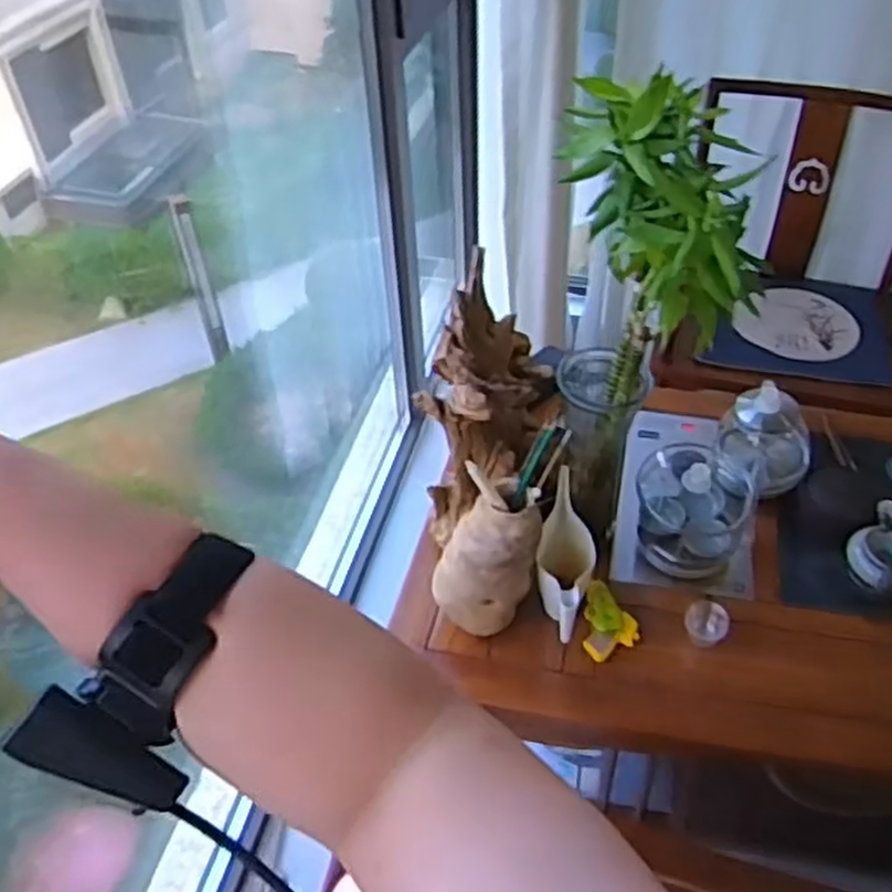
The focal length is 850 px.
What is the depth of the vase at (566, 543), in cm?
110.3
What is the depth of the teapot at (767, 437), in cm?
126.8
